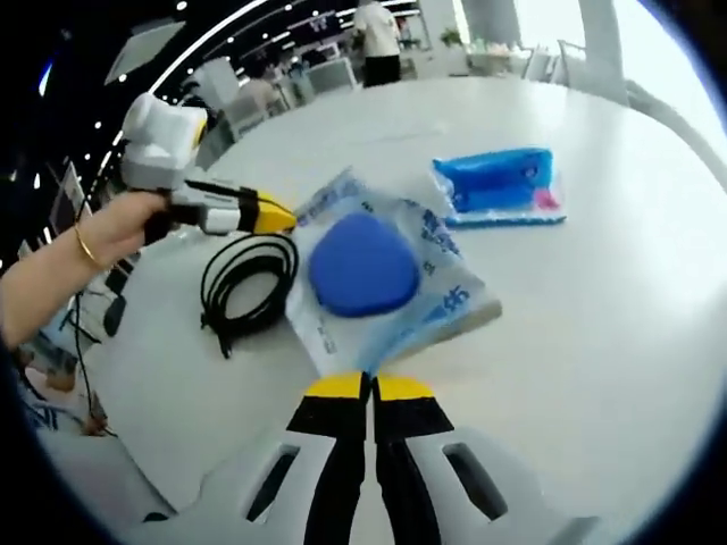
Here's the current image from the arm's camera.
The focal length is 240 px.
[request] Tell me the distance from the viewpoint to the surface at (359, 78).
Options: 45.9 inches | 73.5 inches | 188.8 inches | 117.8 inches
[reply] 73.5 inches
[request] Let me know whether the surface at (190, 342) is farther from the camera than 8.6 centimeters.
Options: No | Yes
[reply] Yes
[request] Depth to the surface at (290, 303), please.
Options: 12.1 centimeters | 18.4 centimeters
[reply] 18.4 centimeters
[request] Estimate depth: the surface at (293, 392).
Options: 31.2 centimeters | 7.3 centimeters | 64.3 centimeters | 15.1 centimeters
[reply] 15.1 centimeters
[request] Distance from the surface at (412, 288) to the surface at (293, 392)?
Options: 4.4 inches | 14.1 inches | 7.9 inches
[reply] 4.4 inches
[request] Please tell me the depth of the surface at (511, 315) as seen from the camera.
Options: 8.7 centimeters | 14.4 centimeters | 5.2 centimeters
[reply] 14.4 centimeters
